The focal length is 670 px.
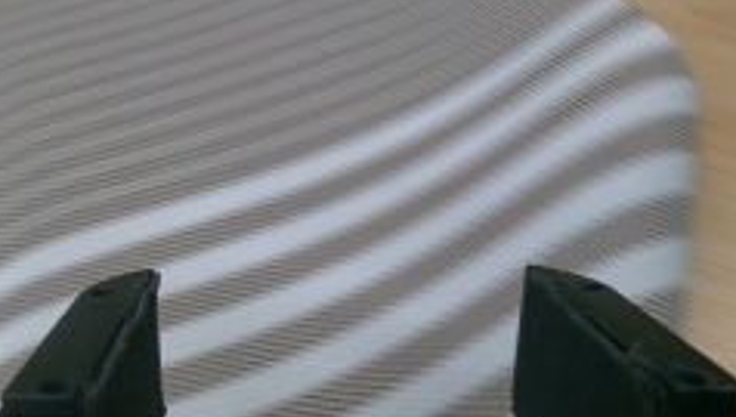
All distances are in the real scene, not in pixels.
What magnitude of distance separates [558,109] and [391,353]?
10.6 centimetres

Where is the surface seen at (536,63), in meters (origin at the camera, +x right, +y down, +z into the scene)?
(0.058, -0.051, 0.252)

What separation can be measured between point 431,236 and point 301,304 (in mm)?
45

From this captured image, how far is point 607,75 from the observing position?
9.74 inches

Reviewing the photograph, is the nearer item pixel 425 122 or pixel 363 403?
pixel 363 403

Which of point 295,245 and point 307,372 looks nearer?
point 307,372

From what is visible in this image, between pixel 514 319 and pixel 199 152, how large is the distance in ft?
0.381

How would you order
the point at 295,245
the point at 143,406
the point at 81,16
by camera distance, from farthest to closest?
1. the point at 81,16
2. the point at 295,245
3. the point at 143,406

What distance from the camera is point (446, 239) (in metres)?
0.208

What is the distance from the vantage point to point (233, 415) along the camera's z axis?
0.575ft

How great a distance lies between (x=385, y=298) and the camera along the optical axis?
0.645 ft

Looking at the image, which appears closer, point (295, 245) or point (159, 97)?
point (295, 245)

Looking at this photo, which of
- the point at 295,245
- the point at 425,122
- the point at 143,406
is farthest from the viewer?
the point at 425,122

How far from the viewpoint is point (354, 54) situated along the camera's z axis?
257mm

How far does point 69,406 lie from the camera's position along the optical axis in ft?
0.208

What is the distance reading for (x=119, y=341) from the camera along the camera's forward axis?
0.254 feet

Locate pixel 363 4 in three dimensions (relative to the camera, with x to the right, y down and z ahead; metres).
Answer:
(-0.003, -0.080, 0.274)

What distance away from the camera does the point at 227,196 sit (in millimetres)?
217

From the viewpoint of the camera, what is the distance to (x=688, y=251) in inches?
8.12

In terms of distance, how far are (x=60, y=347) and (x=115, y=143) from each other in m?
0.170

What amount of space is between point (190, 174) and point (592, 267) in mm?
128

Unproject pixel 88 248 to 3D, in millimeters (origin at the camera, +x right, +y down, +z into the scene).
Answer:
(-89, 13, 205)

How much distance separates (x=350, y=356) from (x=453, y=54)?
0.410ft
